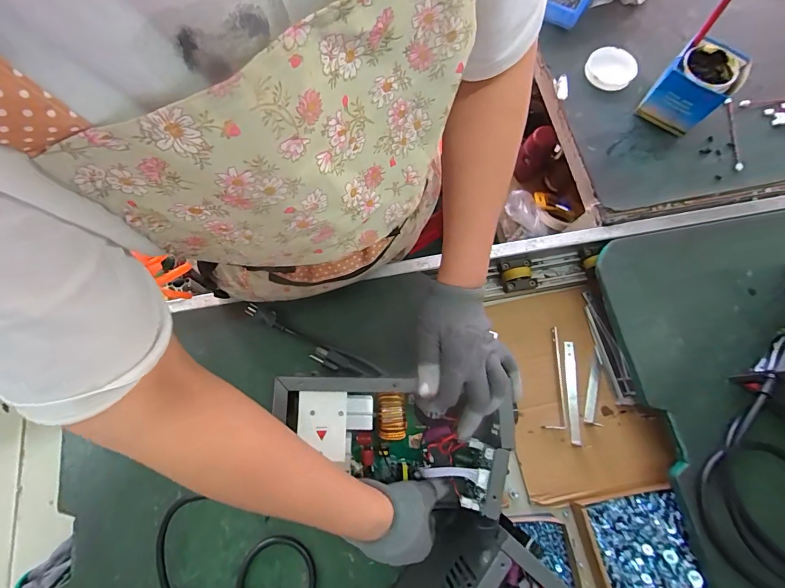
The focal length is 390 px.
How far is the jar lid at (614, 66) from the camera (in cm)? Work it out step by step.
Opposite edges: (584, 68), (638, 68)
Physical span ≈ 10.1 cm
Apparent span = 638 - 584 = 54 px
Depth = focal length × physical span / apparent span = 390 × 10.1 / 54 = 72.9 cm
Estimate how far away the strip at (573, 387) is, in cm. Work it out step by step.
Opposite edges: (568, 341), (575, 446)
Physical span ≈ 17.3 cm
Apparent span = √((575 - 568)² + (446 - 341)²) = 105 px
Depth = focal length × physical span / apparent span = 390 × 17.3 / 105 = 64.3 cm
